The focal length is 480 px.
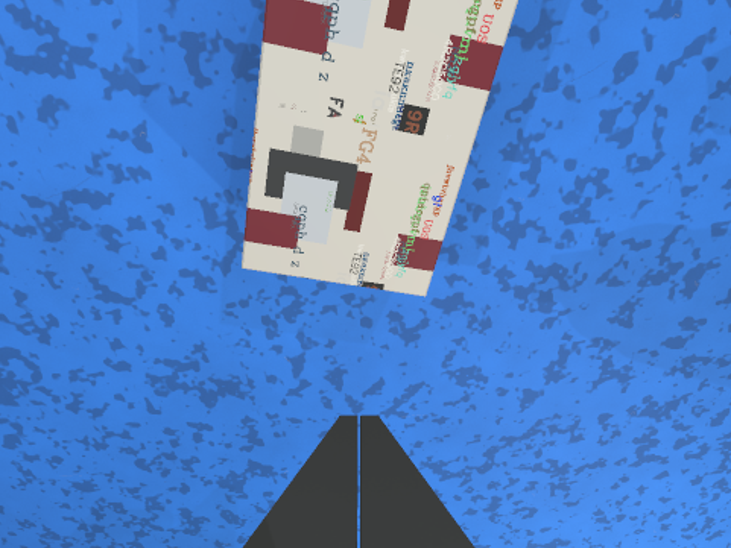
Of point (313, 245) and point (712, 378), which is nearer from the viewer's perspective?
point (313, 245)

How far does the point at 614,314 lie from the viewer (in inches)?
10.93

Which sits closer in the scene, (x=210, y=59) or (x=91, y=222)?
(x=210, y=59)

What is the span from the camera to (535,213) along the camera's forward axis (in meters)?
0.244

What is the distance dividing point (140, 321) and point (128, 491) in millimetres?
149

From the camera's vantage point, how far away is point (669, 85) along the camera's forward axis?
21.6 centimetres

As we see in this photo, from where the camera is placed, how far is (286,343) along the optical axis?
27.8 centimetres

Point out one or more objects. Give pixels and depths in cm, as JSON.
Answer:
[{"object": "box", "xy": [368, 123], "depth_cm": 17.2}]

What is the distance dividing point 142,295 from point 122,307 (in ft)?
0.047

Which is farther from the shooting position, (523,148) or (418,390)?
(418,390)

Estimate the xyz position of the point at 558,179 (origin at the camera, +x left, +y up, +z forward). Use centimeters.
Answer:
(-9.5, 4.6, 23.6)

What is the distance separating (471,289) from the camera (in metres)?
0.265

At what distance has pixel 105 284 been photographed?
253 mm

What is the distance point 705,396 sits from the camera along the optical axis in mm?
313

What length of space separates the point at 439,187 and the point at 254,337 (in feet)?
0.481

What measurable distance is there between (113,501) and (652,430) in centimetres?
37.8

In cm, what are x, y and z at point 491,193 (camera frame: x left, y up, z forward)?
(-6.3, 4.0, 23.8)

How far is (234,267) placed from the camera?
0.826ft
